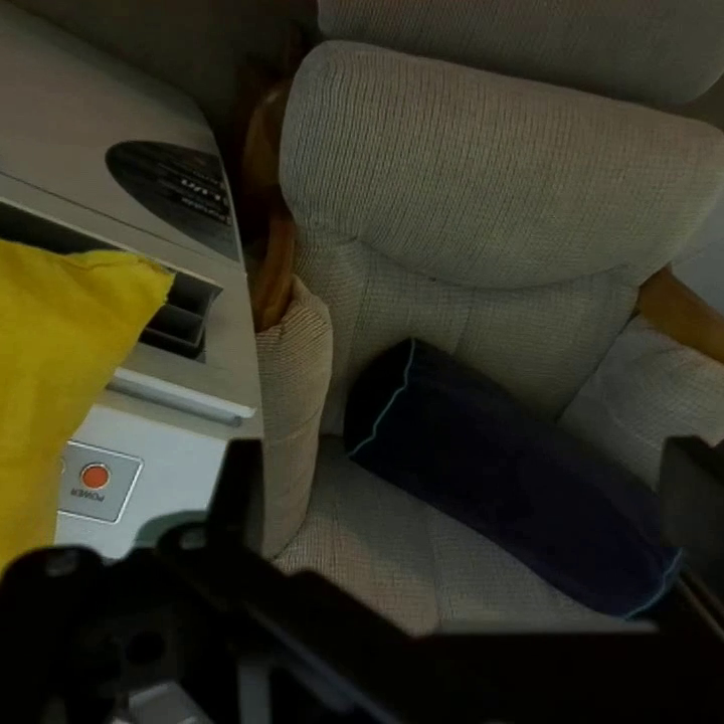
| width (the long navy fabric cushion) | 160 millimetres |
| the long navy fabric cushion span | 469 millimetres |
| camera-to-long navy fabric cushion distance | 853 millimetres |
